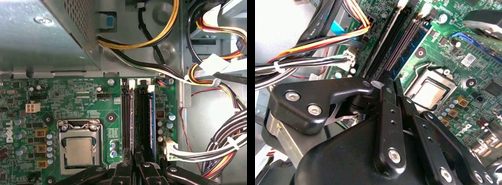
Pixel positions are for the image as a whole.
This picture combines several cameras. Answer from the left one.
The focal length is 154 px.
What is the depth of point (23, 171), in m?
0.182
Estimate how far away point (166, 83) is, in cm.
17.4
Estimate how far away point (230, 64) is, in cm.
11.2
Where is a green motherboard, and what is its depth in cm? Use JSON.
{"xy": [58, 96], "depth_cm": 18.2}
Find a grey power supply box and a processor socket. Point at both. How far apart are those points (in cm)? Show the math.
Grey power supply box: pixel (42, 34), depth: about 6.9 cm
Processor socket: pixel (78, 149), depth: about 17.9 cm
Gap in the image plane: about 9.3 cm
Depth gap = 17.9 - 6.9 = 11.0 cm
Total distance = sqrt(gap in the image plane^2 + depth gap^2) = sqrt(9.3^2 + 11.0^2) = 14.4 cm
